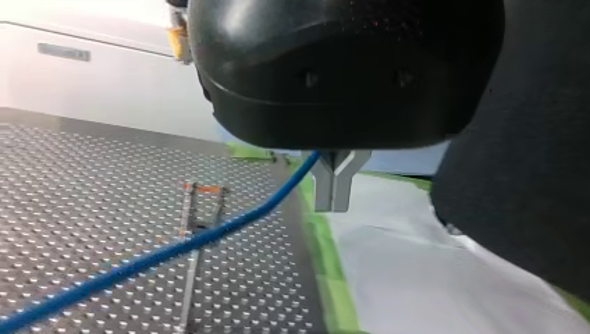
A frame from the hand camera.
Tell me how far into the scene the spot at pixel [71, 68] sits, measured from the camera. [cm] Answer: 112.7
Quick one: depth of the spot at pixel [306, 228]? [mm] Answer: 632
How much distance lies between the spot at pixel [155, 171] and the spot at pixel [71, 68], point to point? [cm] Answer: 66.5
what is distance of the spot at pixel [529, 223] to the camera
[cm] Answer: 70.8
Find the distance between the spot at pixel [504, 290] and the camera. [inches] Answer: 25.6
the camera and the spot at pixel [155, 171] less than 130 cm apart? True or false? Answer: true
